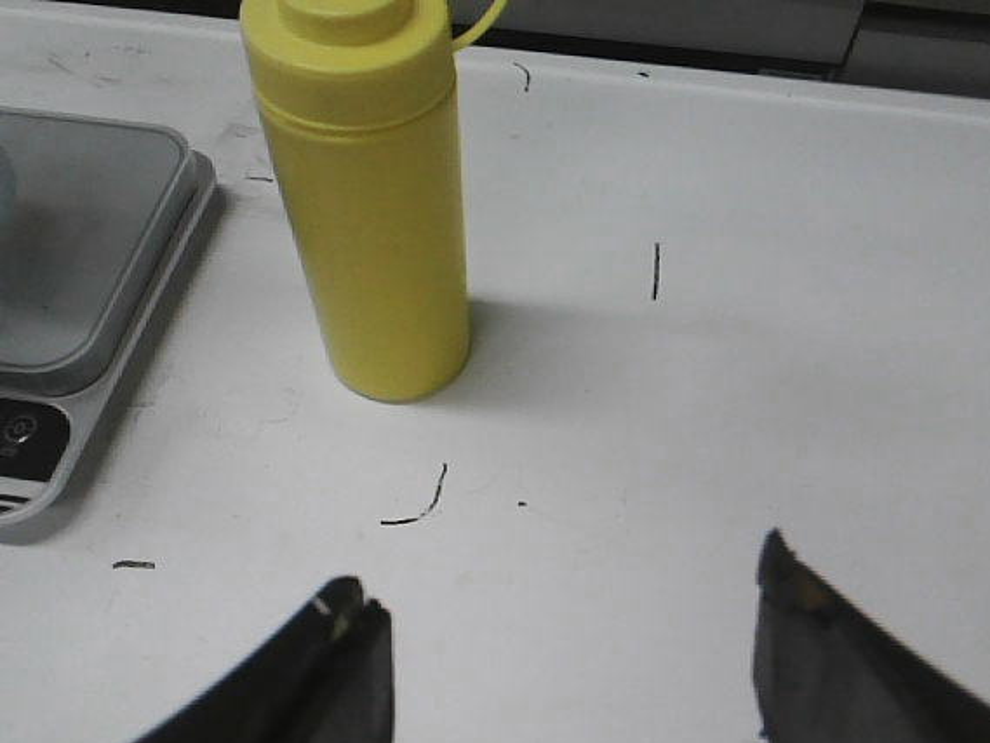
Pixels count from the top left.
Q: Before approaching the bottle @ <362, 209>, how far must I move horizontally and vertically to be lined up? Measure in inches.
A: 2.6 in to the left, 1.2 in up
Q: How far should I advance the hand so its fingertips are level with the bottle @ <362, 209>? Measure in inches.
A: 7.3 in
